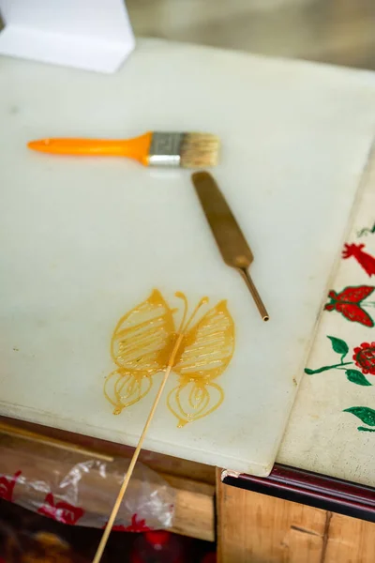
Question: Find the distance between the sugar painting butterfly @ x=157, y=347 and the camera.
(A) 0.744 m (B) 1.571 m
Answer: A

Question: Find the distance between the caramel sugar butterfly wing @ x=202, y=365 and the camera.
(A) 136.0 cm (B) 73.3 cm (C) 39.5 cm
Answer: B

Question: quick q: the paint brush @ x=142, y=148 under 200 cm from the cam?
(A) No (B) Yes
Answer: B

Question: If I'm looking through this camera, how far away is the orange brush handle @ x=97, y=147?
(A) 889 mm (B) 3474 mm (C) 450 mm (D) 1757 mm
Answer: A

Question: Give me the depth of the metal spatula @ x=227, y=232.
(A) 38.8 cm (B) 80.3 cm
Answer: B

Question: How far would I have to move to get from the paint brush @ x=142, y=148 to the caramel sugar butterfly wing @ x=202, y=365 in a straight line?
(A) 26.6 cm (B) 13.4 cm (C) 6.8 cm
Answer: A

